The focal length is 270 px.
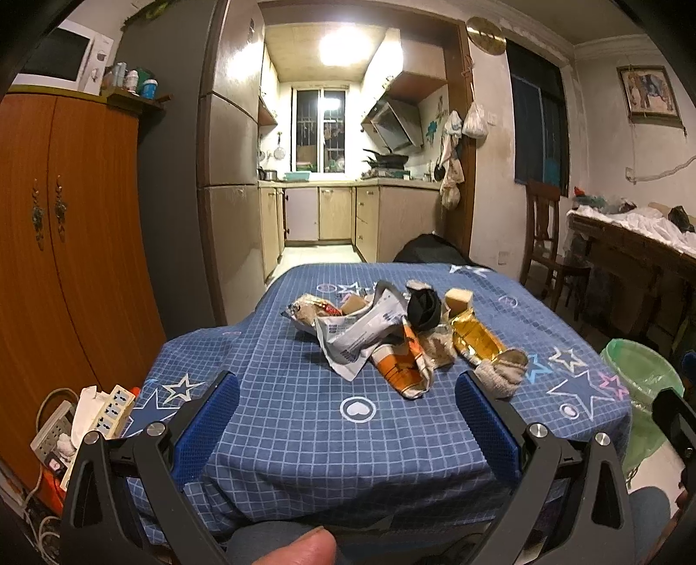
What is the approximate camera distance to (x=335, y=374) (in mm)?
307

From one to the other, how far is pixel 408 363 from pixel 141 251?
890 millimetres

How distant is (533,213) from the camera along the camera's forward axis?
1.53 metres

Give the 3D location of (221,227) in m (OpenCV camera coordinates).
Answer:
(-0.459, -0.253, 0.874)

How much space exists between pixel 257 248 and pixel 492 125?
1681 mm

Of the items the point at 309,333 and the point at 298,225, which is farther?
the point at 298,225

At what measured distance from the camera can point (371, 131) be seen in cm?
294.7

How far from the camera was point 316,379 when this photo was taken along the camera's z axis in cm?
29.8

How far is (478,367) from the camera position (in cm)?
27.2

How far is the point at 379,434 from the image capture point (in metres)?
0.22

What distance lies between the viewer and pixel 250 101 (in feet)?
3.13

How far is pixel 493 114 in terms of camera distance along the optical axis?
1.27 meters

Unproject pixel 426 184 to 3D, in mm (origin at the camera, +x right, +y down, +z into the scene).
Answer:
(554, -780, 1688)

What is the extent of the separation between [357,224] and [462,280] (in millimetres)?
2252

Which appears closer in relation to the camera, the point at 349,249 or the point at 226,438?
the point at 226,438

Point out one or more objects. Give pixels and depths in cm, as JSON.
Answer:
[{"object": "crumpled white wrapper", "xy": [356, 334], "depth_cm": 31.8}, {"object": "small tan block", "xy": [458, 297], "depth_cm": 41.3}, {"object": "orange packet", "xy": [399, 369], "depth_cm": 29.8}, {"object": "black wad", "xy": [424, 305], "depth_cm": 31.5}, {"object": "gold packet", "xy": [474, 339], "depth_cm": 32.7}, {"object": "counter", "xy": [304, 434], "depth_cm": 22.2}]

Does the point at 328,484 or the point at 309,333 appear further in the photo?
the point at 309,333

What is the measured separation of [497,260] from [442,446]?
1.82 m
